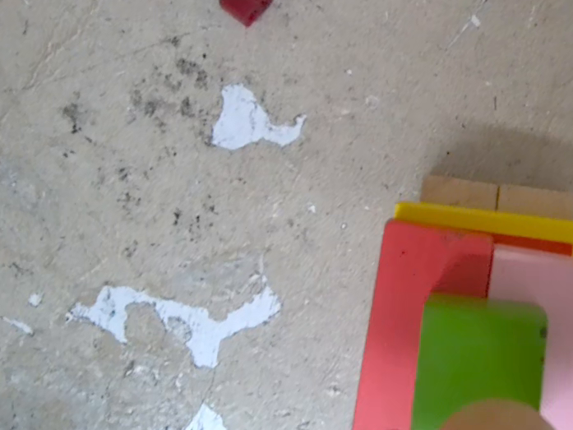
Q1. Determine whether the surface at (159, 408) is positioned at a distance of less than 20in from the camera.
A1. Yes.

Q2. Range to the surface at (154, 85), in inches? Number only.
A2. 8.5

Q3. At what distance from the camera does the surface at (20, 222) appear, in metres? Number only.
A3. 0.233

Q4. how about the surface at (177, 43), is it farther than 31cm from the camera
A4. No.

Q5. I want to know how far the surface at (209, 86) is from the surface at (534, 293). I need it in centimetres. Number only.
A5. 13.1

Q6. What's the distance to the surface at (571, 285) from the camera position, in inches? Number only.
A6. 5.1

